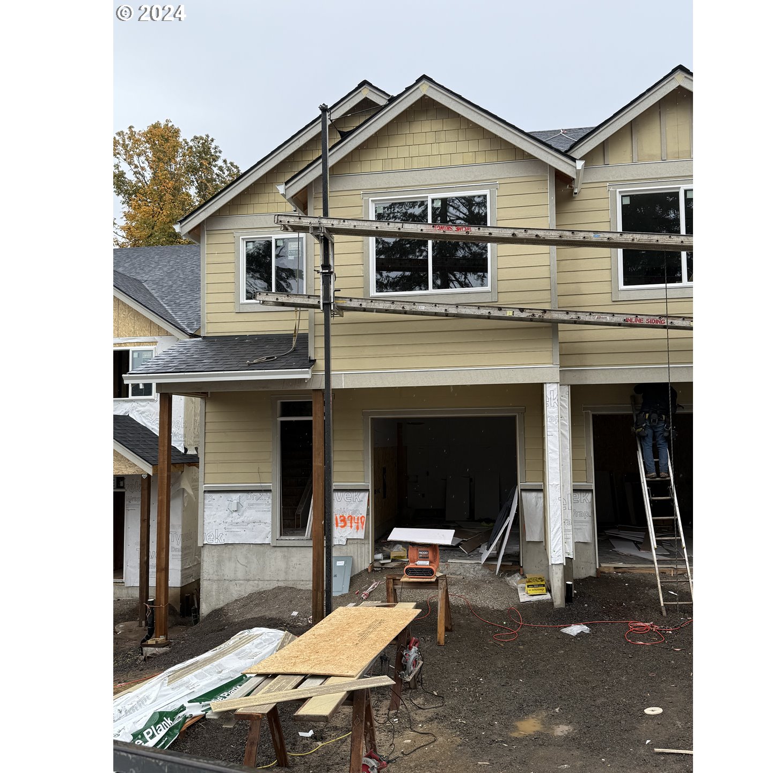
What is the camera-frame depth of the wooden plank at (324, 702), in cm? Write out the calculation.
Edges: (347, 677), (307, 721)
Actual size across the line of sight ≈ 34.5 cm
Size in pixels = √((347 − 307)² + (721 − 677)²) = 59 px
Focal length ≈ 720 px
Distance from the camera = focal length × actual size / size in pixels = 720 × 34.5 / 59 = 421.0 cm
